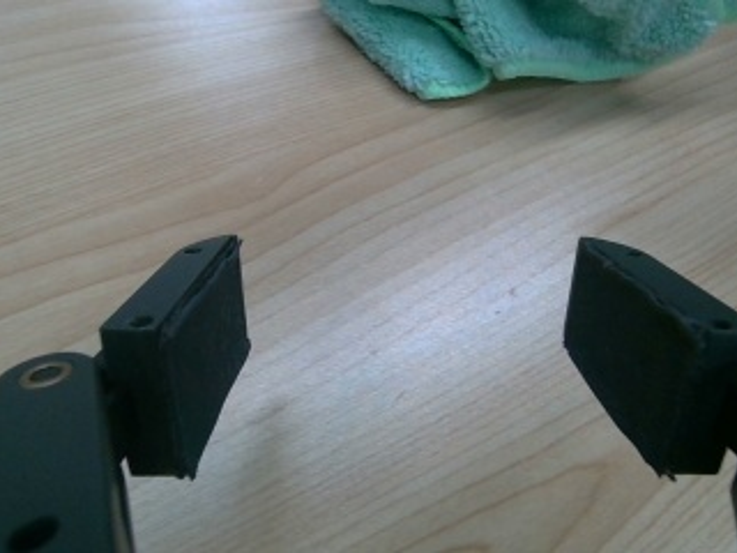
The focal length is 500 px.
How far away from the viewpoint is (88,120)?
181 mm

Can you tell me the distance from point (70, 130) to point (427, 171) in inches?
5.04

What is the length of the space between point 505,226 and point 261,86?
0.11 meters

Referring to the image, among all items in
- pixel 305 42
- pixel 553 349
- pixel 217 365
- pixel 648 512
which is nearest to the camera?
pixel 217 365

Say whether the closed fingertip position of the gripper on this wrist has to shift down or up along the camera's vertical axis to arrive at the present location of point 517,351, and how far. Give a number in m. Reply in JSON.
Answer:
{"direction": "down", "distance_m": 0.020}

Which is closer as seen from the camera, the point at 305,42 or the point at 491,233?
the point at 491,233

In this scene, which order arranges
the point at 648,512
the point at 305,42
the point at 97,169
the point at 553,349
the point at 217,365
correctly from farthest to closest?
1. the point at 305,42
2. the point at 97,169
3. the point at 553,349
4. the point at 648,512
5. the point at 217,365

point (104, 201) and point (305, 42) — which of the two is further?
point (305, 42)

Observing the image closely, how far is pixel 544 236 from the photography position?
169 mm

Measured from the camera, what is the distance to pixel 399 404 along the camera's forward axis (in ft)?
0.45

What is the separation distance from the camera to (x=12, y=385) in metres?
0.07

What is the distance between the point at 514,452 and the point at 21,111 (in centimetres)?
20.2

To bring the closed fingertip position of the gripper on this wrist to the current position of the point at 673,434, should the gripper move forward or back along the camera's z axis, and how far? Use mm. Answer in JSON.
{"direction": "back", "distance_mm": 48}

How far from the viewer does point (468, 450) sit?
0.433 ft

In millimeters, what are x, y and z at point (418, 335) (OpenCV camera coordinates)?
(15, 17, 148)

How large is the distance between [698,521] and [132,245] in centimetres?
17.8

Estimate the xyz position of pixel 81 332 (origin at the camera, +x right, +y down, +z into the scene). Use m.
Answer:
(-0.081, 0.016, 0.141)

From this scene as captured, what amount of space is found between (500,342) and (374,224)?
0.06 metres

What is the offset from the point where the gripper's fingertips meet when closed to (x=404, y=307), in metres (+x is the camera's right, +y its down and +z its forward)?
(-0.001, 0.007, 0.040)

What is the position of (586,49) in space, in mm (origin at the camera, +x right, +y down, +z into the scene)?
(87, -91, 198)

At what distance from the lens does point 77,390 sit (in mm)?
64

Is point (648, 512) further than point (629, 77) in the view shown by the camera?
No

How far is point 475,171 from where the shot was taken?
0.594 ft

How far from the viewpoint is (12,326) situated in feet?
0.46

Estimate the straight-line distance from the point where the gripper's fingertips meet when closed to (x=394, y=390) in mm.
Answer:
41

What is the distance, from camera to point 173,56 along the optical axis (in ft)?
0.66
